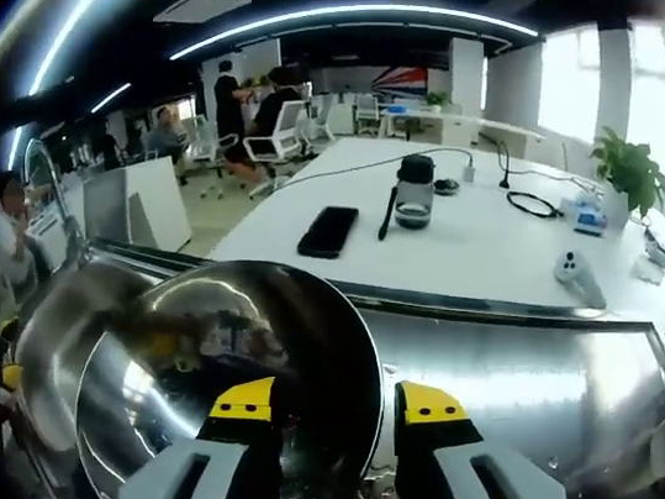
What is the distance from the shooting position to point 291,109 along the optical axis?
214.8cm

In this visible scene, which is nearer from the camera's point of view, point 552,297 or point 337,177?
point 552,297

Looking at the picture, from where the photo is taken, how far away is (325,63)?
13.894 ft

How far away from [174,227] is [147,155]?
266.3 centimetres

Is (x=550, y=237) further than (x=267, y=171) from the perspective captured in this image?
No

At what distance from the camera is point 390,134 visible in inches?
156.37

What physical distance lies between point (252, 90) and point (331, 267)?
348.7cm

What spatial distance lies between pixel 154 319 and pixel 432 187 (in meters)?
0.45

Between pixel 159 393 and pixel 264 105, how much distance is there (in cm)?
251.8

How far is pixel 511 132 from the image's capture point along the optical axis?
2779 mm

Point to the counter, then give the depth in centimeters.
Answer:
(528, 372), 16.9 centimeters

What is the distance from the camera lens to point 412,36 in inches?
143.99

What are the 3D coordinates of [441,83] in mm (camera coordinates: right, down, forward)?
(2122, -3347, 4125)

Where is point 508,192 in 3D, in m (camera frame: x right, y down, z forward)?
(0.514, -0.173, 0.627)

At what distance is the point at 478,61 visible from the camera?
132.64 inches

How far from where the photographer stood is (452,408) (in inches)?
2.92

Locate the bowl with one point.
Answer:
[328, 360]

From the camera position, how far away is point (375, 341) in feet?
0.75

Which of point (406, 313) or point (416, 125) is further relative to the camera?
point (416, 125)
